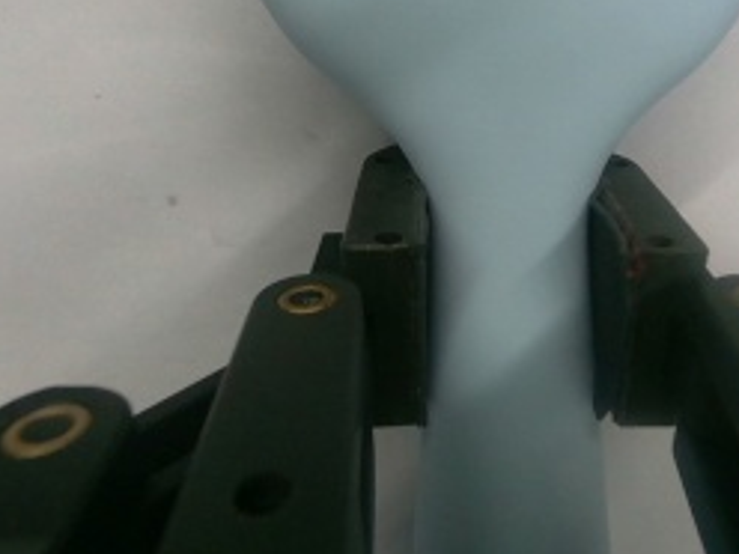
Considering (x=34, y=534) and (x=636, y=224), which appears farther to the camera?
(x=636, y=224)

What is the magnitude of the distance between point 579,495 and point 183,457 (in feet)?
0.156

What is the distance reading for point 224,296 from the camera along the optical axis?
0.114m

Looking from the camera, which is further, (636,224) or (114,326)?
(114,326)

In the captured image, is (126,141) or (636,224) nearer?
(636,224)

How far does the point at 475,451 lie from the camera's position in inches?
3.25

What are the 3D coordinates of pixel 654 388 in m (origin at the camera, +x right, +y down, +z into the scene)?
(0.035, 0.014, 0.076)

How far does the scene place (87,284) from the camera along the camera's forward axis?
116 millimetres

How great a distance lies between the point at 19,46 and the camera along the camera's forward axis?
12.1 centimetres

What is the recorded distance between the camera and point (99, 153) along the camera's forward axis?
0.118 m

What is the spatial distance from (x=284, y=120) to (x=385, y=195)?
0.035 metres

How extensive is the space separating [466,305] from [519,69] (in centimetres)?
3.1

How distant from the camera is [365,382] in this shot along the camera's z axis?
7.0 cm

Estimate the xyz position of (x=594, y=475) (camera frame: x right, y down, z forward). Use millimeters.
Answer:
(30, 26, 83)

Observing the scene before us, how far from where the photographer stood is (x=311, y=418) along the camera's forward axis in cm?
5.9

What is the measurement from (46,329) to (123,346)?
0.013 metres

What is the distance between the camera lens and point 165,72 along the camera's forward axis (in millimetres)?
118

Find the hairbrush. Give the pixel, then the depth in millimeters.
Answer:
(502,40), 73 millimeters
